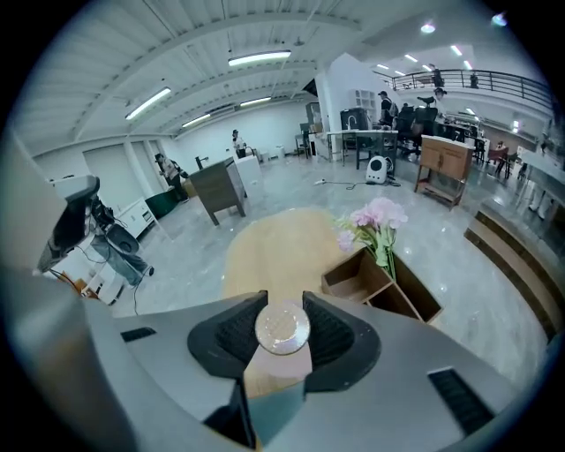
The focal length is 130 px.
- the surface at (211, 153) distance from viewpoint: 493.8 centimeters
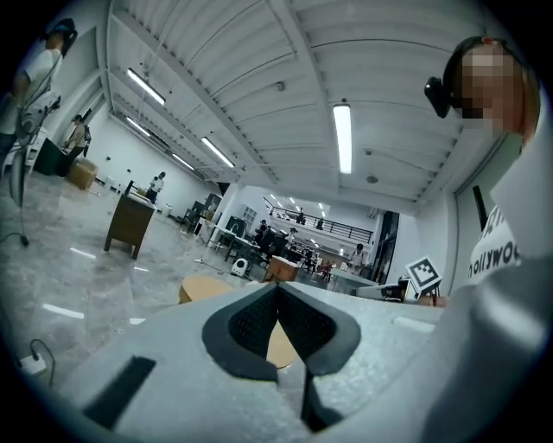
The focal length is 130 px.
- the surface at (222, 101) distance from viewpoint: 183.2 centimeters
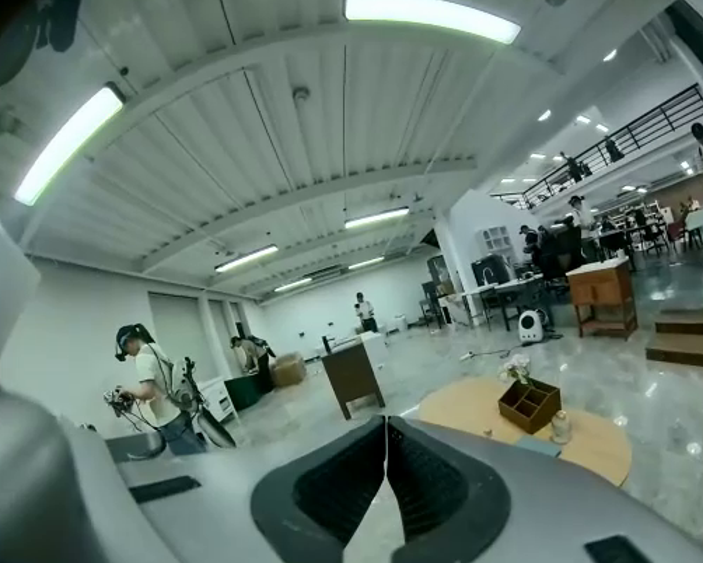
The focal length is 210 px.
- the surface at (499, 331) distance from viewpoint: 299.1 centimeters
